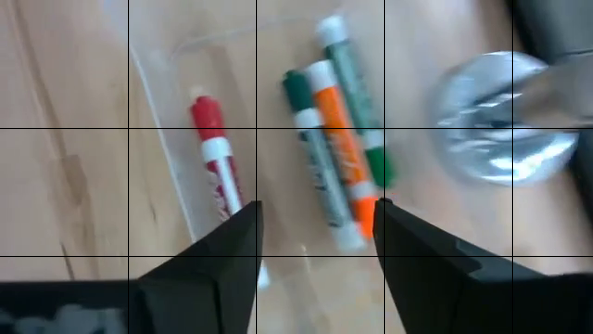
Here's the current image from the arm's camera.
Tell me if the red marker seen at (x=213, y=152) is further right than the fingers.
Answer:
no
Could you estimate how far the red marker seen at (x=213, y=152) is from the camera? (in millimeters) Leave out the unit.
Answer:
180
